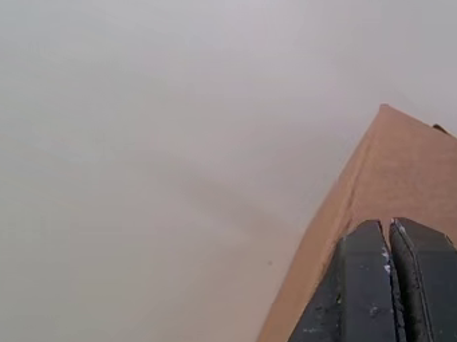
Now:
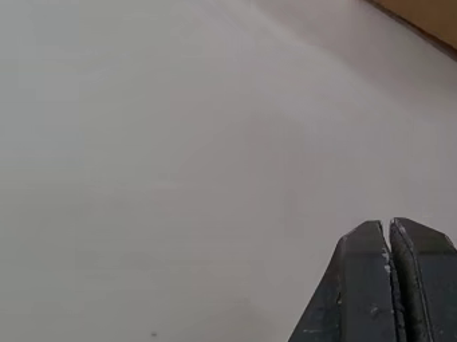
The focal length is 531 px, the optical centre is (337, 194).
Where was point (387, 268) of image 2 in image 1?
on the gripper
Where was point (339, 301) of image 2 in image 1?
on the gripper
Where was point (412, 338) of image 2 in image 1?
on the gripper
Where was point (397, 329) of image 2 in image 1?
on the gripper
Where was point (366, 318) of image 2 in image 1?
on the gripper
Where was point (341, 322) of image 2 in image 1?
on the gripper
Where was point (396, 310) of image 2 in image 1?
on the gripper
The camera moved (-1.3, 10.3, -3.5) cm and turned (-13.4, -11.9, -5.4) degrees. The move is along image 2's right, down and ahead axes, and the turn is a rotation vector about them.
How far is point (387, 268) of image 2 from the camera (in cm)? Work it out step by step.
Match in image 1: it moves with the camera, so can't triangulate
Estimated depth ≈ 7.5 cm
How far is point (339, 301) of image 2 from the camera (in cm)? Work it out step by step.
Match in image 1: it moves with the camera, so can't triangulate
Estimated depth ≈ 7.1 cm
